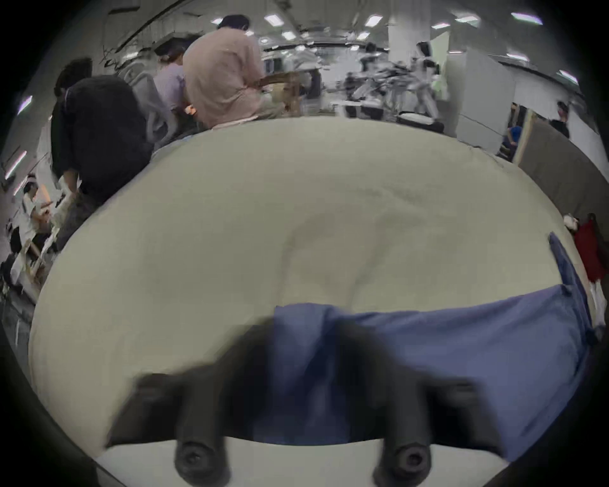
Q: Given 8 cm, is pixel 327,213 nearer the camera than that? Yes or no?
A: no
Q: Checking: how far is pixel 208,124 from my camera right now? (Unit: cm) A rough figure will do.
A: 84 cm or so.
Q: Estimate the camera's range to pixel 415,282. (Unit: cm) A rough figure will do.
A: Roughly 13 cm from the viewpoint.
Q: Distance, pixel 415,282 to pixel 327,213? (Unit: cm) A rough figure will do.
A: I get 11 cm.
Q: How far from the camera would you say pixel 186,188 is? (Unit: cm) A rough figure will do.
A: Close to 26 cm.
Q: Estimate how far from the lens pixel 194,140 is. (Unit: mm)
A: Looks like 559 mm.
